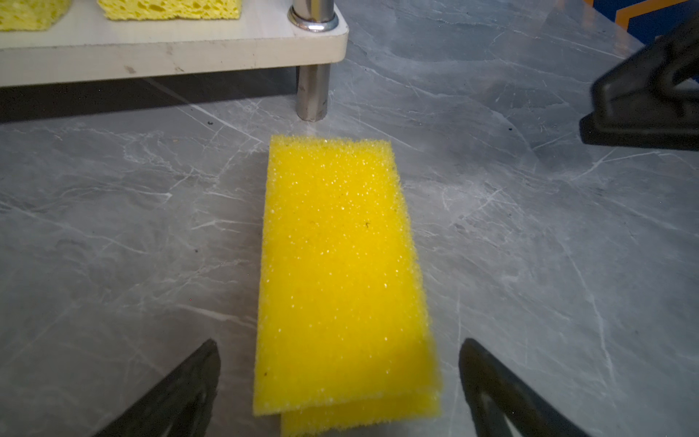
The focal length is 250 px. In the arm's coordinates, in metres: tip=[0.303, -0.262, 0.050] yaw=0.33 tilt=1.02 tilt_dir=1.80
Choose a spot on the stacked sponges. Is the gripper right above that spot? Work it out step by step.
Stacked sponges: at (337, 246)
Where the gripper would land: (338, 356)
Error right in the picture ~ -0.003 m
Error up in the picture ~ 0.039 m
Picture right, in the arm's axes = (cos(yaw), sin(yaw)) = (cos(0.33), sin(0.33)) = (0.946, 0.324)
Picture up, in the arm's axes = (-sin(yaw), cos(yaw)) = (-0.324, 0.946)
Move = error right * picture right + error up * picture up = -0.003 * (0.946, 0.324) + 0.039 * (-0.324, 0.946) = (-0.015, 0.036) m
Target = tip + move = (0.303, -0.262) + (-0.015, 0.036) = (0.288, -0.226) m
Distance to move = sqrt((-0.015)**2 + 0.036**2) = 0.039 m
Lined up (within 0.02 m)? 0.039 >= 0.02, so no
